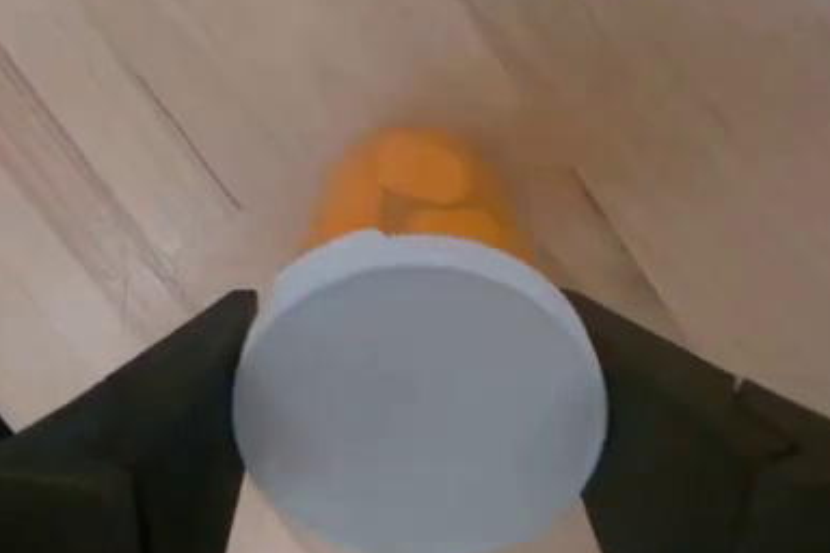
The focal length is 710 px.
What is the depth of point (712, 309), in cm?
13.6
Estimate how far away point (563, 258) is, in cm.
14.2
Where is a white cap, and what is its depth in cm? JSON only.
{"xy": [422, 400], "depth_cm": 8.5}
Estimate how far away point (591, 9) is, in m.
0.123
